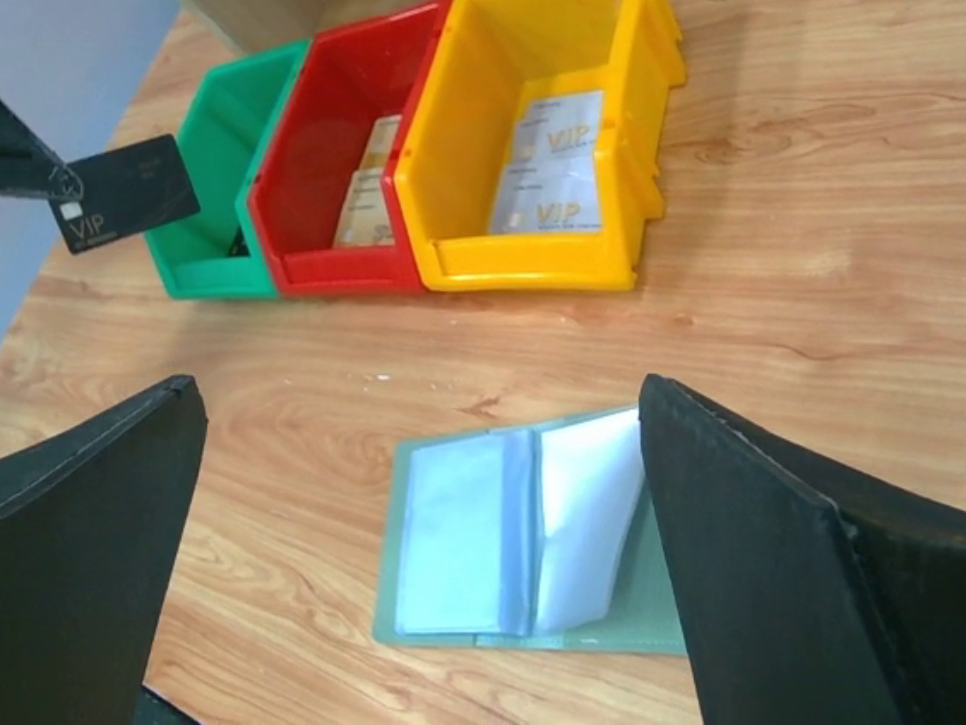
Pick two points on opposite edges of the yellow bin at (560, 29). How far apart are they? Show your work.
Real size ~ 13.3 cm
Edge pixels: (416, 113), (664, 111)
Apparent size = sqrt((664 - 416)**2 + (113 - 111)**2) = 248 px
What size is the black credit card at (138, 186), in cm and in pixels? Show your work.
Real size ~ 8.2 cm
Edge pixels: (54, 215), (185, 171)
Apparent size = sqrt((185 - 54)**2 + (215 - 171)**2) = 138 px
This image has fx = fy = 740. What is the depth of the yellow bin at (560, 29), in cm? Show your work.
Distance from the camera = focal length * real size / apparent size = 740 * 13.3 / 248 = 39.7 cm
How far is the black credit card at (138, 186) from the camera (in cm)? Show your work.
Distance from the camera = focal length * real size / apparent size = 740 * 8.2 / 138 = 44.0 cm
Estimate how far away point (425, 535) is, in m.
0.365
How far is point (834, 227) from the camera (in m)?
0.332
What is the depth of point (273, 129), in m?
0.486
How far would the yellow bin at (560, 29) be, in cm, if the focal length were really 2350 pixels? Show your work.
Distance from the camera = focal length * real size / apparent size = 2350 * 13.3 / 248 = 126.0 cm
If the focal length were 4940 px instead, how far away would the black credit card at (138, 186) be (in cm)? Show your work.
Distance from the camera = focal length * real size / apparent size = 4940 * 8.2 / 138 = 293.5 cm
